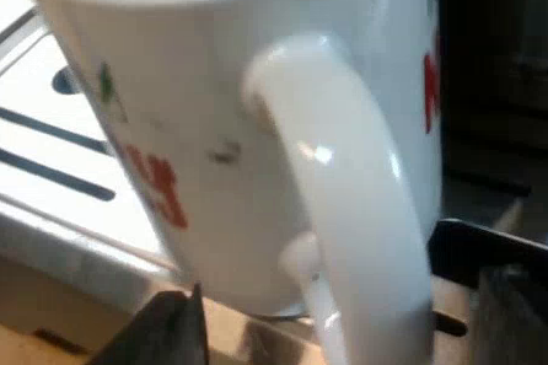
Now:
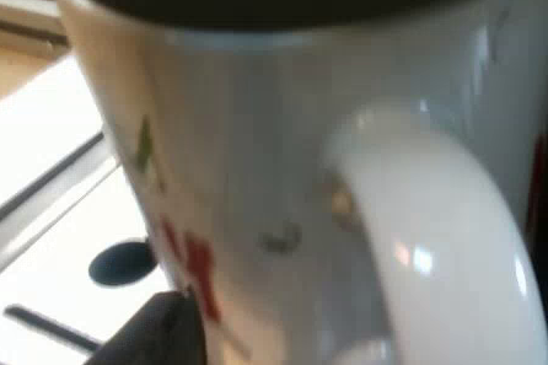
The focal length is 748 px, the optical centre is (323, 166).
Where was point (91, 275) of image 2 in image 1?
[53, 88]
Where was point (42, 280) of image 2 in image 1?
[15, 93]
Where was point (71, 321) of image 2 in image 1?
[37, 118]
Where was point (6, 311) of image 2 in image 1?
out of view
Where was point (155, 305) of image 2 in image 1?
on the gripper
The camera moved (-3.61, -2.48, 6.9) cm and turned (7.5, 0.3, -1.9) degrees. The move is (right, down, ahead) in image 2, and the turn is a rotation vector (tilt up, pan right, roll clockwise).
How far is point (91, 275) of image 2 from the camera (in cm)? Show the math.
Match in image 1: (53, 88)
Lens distortion: small
With the camera's turn undone = (53, 88) rotated by (-7.5, -0.3, 1.9) degrees = (51, 177)
Parallax in y = 177 - 275 = -98 px
Pixels from centre = 177 - 166 = 11 px
Depth = (focal length * move down - pixels from centre * move ahead) / parallax = (748 * (-2.48) - 11 * 6.9) / (-98) = (-1855.04 - 75.9) / (-98) = -1930.94 / (-98) = 19.7 cm
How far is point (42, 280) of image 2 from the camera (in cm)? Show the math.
Match in image 1: (15, 93)
Lens distortion: small
With the camera's turn undone = (15, 93) rotated by (-7.5, -0.3, 1.9) degrees = (13, 181)
Parallax in y = 181 - 280 = -99 px
Pixels from centre = 181 - 166 = 15 px
Depth = (focal length * move down - pixels from centre * move ahead) / parallax = (748 * (-2.48) - 15 * 6.9) / (-99) = (-1855.04 - 103.5) / (-99) = -1958.54 / (-99) = 19.8 cm
